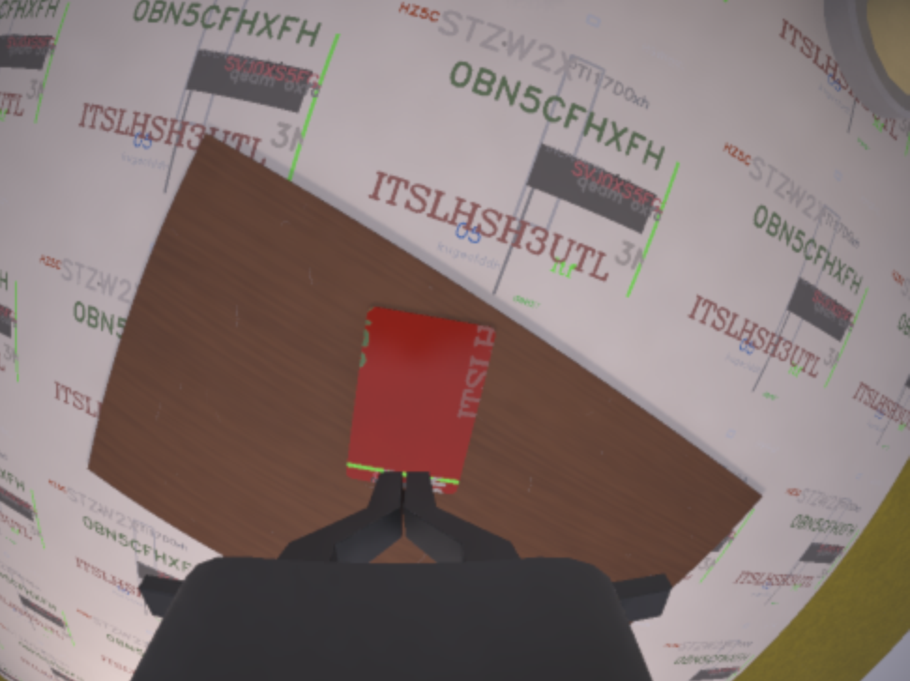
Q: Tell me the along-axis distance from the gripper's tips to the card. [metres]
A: 0.063
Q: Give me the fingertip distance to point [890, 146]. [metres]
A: 0.309
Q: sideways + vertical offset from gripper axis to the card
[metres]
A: right 0.002, up 0.005
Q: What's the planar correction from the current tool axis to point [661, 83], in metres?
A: right 0.106, up 0.144
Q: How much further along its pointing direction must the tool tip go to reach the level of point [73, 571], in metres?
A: 0.073
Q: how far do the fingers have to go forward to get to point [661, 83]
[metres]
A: 0.060
